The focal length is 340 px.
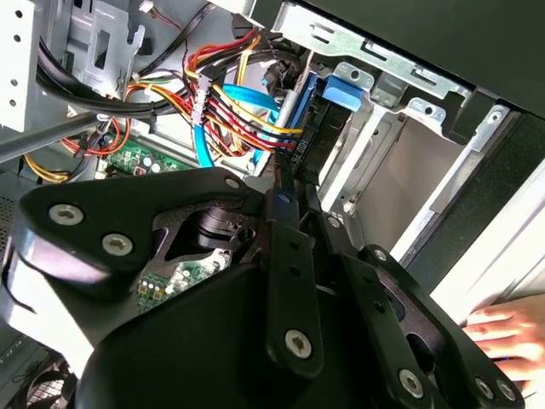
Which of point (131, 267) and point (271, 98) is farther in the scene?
point (271, 98)

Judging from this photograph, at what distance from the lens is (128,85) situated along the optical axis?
267mm

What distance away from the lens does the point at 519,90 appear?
0.419 feet

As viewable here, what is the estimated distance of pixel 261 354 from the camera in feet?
0.20

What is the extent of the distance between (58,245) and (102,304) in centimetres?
1.4

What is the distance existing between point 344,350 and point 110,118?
0.28m

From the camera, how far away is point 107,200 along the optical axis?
0.08 metres

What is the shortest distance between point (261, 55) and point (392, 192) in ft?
0.46

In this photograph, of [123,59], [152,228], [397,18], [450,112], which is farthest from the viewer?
[123,59]

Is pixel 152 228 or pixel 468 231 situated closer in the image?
pixel 152 228

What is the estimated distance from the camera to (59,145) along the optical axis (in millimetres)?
344

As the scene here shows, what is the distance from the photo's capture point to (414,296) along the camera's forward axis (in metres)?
0.10

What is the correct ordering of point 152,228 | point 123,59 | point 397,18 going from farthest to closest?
1. point 123,59
2. point 397,18
3. point 152,228

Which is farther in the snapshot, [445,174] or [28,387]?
[28,387]

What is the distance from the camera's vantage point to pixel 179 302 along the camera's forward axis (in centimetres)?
7.0

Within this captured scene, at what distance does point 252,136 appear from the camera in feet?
0.57

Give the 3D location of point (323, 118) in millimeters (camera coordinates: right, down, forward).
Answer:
(25, -40, 160)

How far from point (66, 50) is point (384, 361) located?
1.156 ft

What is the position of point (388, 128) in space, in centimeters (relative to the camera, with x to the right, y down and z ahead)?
(10.7, -6.8, 30.7)

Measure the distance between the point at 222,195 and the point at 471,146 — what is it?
0.362 feet

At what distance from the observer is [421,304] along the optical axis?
100mm

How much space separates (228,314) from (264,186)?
0.07 metres

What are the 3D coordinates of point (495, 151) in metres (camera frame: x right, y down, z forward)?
(0.093, -0.021, 0.139)
